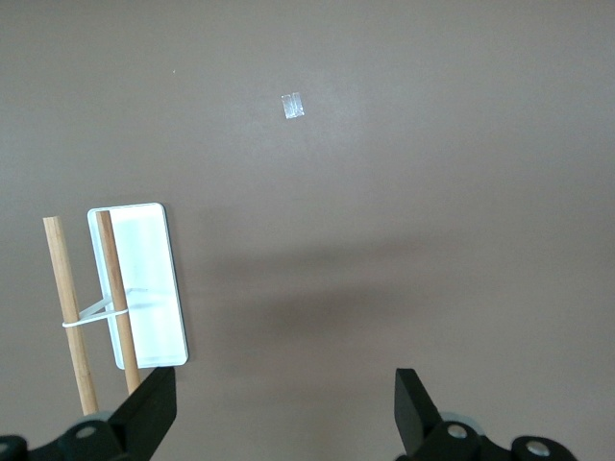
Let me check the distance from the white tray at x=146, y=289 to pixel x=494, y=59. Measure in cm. 57cm
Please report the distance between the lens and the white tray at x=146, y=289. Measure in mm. 531mm
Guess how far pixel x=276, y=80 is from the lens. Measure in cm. 49cm
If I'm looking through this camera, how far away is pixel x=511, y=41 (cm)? 47cm
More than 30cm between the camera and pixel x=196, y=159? Yes
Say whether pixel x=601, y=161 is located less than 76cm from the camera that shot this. Yes
